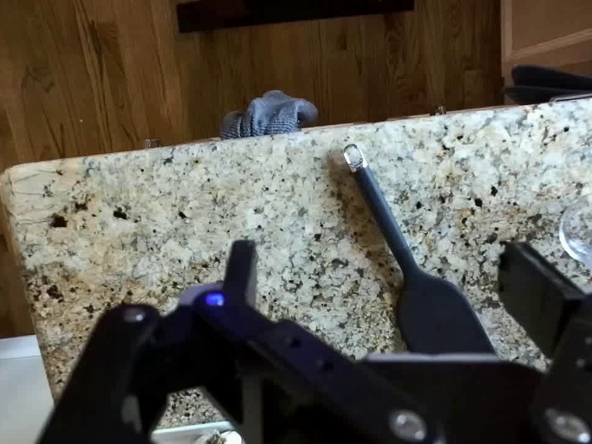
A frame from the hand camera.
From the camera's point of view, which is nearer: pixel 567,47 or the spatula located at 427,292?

spatula located at 427,292

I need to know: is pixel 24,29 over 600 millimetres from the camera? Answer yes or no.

yes

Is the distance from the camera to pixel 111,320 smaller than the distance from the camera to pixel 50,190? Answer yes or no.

yes

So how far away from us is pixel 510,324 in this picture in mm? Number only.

579

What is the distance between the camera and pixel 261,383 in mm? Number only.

93

